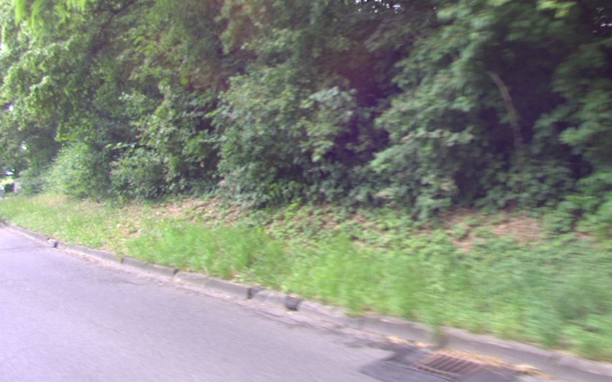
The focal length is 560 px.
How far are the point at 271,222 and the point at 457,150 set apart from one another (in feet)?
12.3

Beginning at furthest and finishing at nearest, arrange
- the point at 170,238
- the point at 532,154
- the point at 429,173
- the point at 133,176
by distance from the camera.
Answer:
the point at 133,176, the point at 170,238, the point at 429,173, the point at 532,154

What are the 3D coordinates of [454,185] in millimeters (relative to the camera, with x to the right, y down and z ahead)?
(1917, -72, 7057)

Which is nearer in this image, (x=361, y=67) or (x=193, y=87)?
(x=361, y=67)

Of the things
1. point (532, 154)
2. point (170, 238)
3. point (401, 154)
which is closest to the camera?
point (532, 154)

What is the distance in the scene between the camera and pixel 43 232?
15.0 metres

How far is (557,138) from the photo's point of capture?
6.41 meters

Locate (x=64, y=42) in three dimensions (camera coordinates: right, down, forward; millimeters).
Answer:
(-6855, -4167, 17191)

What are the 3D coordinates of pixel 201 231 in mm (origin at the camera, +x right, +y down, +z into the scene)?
(-1698, 648, 9745)

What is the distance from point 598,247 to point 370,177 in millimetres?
3787

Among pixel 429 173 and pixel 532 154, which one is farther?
pixel 429 173

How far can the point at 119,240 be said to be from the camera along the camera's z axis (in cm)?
1163

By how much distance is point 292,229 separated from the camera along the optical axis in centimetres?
881

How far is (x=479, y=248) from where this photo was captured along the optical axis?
623 cm

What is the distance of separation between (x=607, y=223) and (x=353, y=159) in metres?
4.28

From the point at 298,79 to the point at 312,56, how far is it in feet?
3.56

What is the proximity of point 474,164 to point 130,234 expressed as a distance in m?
7.73

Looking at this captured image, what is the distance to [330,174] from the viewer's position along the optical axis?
935 centimetres

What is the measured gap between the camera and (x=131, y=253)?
10110 mm

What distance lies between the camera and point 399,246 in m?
6.86

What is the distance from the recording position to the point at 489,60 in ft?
19.8

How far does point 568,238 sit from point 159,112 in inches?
398
